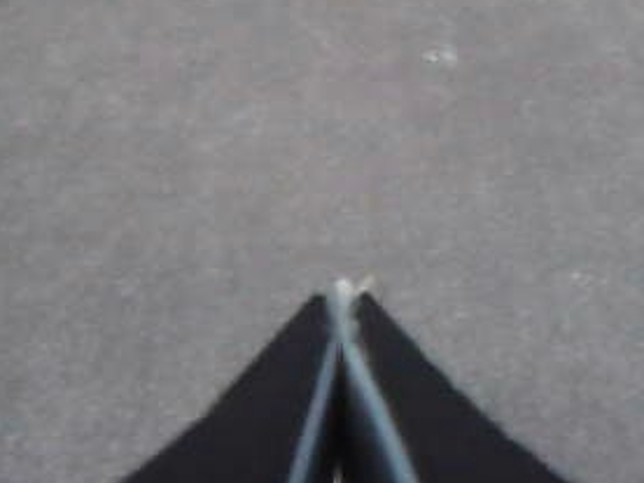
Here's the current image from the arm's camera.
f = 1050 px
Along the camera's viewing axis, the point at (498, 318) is 30.1 cm out.
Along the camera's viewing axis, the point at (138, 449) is 26.5 cm out.
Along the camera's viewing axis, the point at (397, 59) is 40.8 cm out.
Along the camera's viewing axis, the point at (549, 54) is 41.4 cm out.
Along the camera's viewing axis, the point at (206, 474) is 8.8 cm out.
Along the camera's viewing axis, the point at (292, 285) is 31.0 cm out.
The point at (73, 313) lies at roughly 29.8 cm from the camera.
